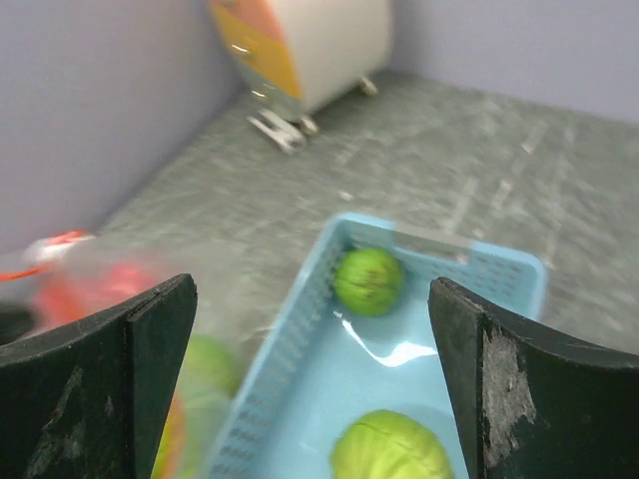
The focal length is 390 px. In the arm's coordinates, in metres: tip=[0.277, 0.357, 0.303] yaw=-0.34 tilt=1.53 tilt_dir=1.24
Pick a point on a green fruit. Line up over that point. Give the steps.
Green fruit: pixel (386, 444)
Where the gripper would land: (383, 413)
Gap right in the image ≈ 0.003 m
Gap up in the image ≈ -0.026 m
Image right, in the arm's axes = (cos(yaw), sin(yaw)) = (cos(-0.34), sin(-0.34)) = (0.943, -0.333)
Image up, in the arm's axes = (-sin(yaw), cos(yaw)) = (0.333, 0.943)
Move = gap right * image right + gap up * image up = 0.003 * (0.943, -0.333) + (-0.026) * (0.333, 0.943) = (-0.006, -0.026) m
Goal = tip + move = (0.277, 0.357) + (-0.006, -0.026) = (0.271, 0.331) m
Distance to move = sqrt((-0.006)^2 + (-0.026)^2) = 0.027 m
Lined up to begin with (within 0.02 m)? 0.027 >= 0.02, so no
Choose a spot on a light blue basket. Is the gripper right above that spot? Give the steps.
Light blue basket: pixel (329, 366)
Where the gripper would land: (383, 413)
Gap right in the image ≈ -0.059 m
Gap up in the image ≈ 0.064 m
Image right, in the arm's axes = (cos(yaw), sin(yaw)) = (cos(-0.34), sin(-0.34)) = (0.943, -0.333)
Image up, in the arm's axes = (-sin(yaw), cos(yaw)) = (0.333, 0.943)
Move = gap right * image right + gap up * image up = -0.059 * (0.943, -0.333) + 0.064 * (0.333, 0.943) = (-0.034, 0.080) m
Goal = tip + move = (0.277, 0.357) + (-0.034, 0.080) = (0.243, 0.437) m
Distance to move = sqrt((-0.034)^2 + 0.080^2) = 0.087 m
Lined up (within 0.02 m)? 0.087 >= 0.02, so no
